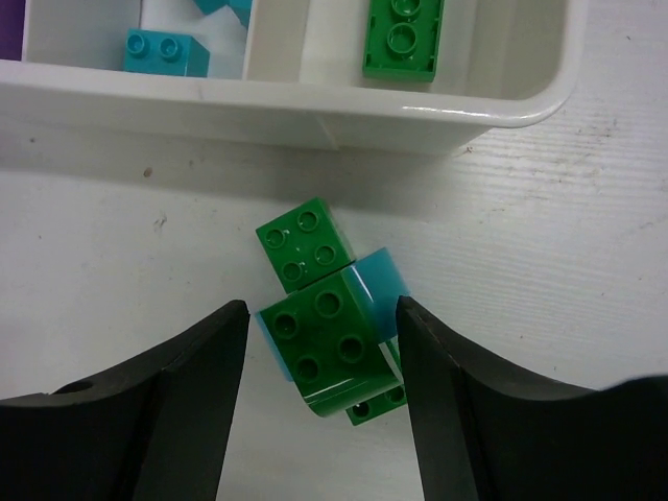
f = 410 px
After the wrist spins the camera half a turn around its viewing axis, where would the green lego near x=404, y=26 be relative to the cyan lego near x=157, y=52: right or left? left
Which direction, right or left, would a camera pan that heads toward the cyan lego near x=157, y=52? left
